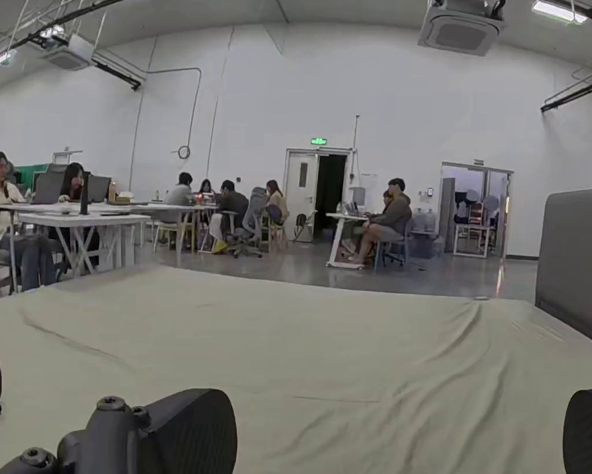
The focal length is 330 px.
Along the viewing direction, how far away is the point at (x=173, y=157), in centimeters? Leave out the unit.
806.1

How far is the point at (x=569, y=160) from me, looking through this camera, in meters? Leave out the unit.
5.788

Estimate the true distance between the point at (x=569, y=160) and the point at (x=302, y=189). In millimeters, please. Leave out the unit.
6492

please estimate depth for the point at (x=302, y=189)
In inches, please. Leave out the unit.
294.4

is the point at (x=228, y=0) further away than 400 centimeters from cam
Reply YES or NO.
YES

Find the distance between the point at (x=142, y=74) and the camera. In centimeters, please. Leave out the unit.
822.5

